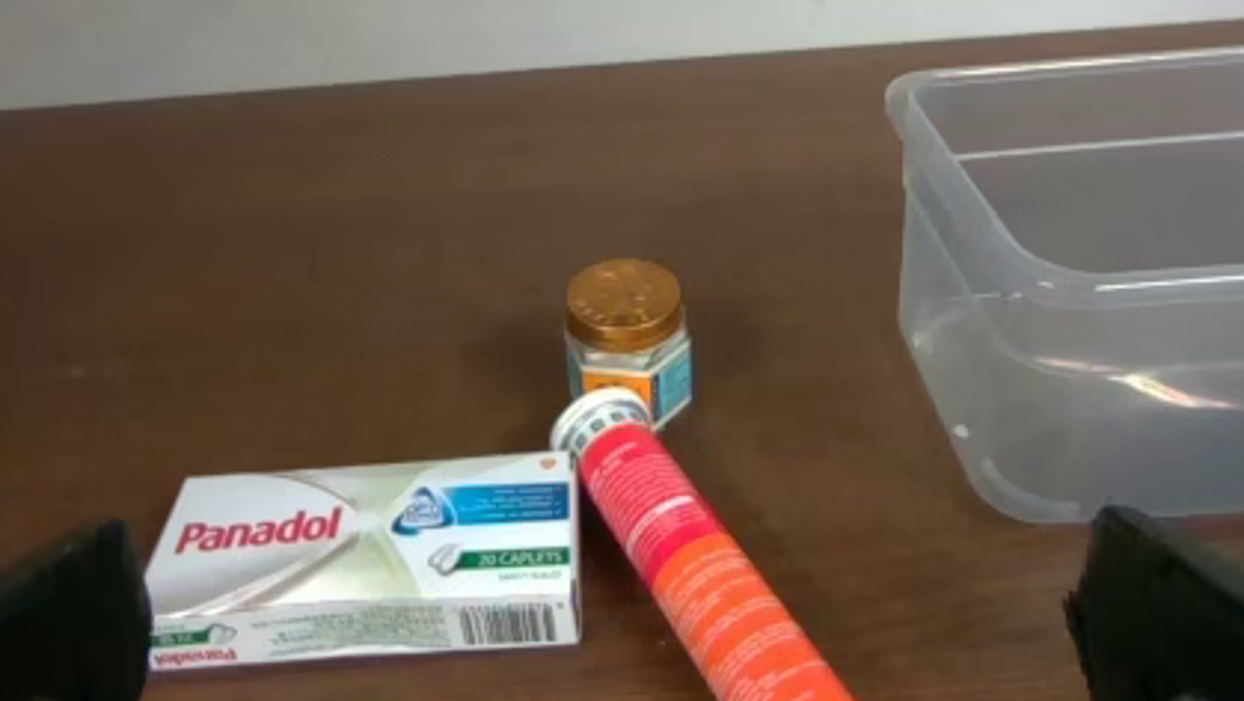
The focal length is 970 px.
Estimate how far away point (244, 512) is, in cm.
28.3
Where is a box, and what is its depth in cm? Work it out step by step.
Pixel: (390, 559)
Opposite edges: (357, 468), (369, 651)
Span in pixels = sqrt((369 - 357)**2 + (651 - 468)**2) = 183 px
Real span ~ 5.3 cm
Depth = focal length * real span / span in pixels = 970 * 5.3 / 183 = 28.1 cm
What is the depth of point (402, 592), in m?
0.257
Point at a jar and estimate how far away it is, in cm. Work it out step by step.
Pixel: (627, 340)
Opposite edges: (568, 343), (690, 343)
Span in pixels = 690 - 568 = 122 px
Real span ~ 4.1 cm
Depth = focal length * real span / span in pixels = 970 * 4.1 / 122 = 32.6 cm
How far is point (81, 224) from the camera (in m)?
0.493
